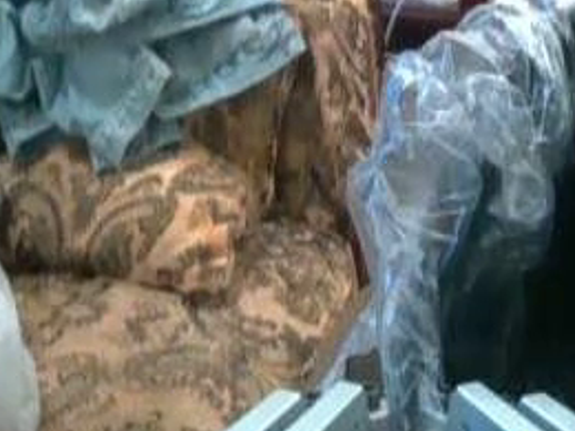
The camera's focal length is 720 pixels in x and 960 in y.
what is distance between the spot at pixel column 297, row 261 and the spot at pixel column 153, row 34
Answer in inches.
12.3
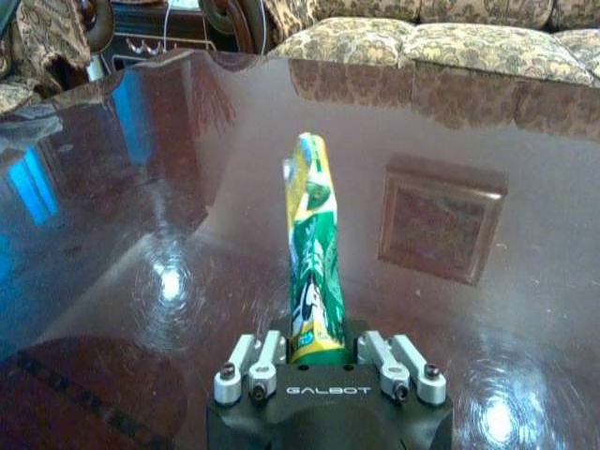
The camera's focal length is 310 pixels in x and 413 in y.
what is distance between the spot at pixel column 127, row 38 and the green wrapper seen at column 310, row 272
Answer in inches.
74.5
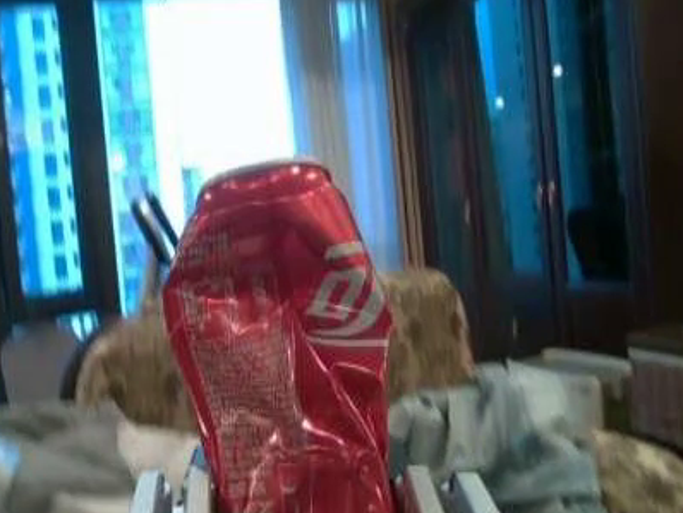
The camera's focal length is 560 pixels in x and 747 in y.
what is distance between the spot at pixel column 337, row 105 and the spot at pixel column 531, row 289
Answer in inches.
55.4
